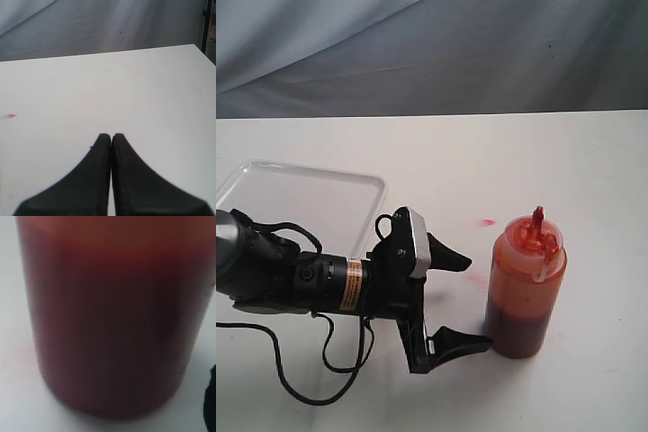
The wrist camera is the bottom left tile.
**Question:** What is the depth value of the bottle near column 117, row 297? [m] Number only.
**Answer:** 0.099

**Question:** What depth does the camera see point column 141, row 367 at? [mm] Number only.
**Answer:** 126

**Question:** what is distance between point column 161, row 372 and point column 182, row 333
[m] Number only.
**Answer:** 0.019

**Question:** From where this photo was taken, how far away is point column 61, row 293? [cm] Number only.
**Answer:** 10.5

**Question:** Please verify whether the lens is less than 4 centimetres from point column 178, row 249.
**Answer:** No.

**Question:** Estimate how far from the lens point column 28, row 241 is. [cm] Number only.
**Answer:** 10.3

